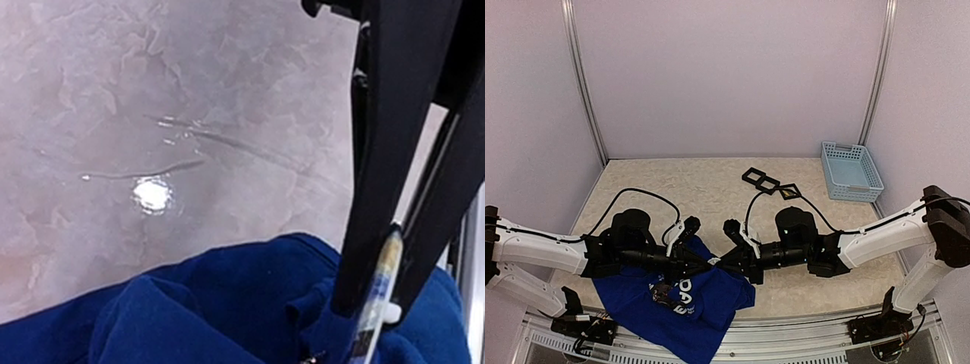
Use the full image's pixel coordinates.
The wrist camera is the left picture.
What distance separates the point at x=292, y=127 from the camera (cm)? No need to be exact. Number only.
31
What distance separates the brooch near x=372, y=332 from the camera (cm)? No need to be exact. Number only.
9
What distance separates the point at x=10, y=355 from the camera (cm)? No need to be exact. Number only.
20
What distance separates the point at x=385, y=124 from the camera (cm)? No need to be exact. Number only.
9
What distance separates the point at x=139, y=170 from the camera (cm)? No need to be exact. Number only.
27
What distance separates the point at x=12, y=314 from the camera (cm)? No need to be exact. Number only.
22
